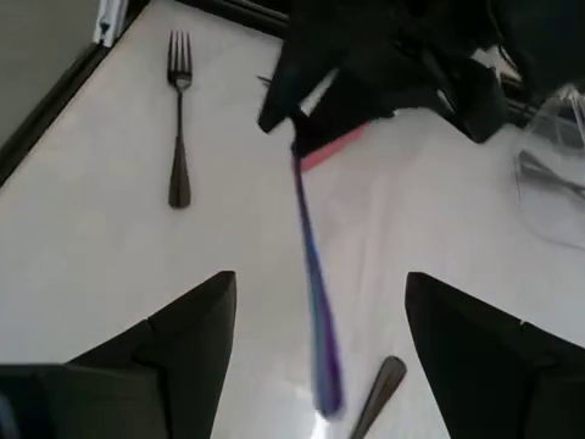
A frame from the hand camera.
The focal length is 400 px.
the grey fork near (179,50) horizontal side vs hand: Left
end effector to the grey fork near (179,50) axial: 36 centimetres
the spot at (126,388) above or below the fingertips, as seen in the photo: Below
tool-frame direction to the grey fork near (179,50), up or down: Up
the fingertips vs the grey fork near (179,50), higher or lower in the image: Lower
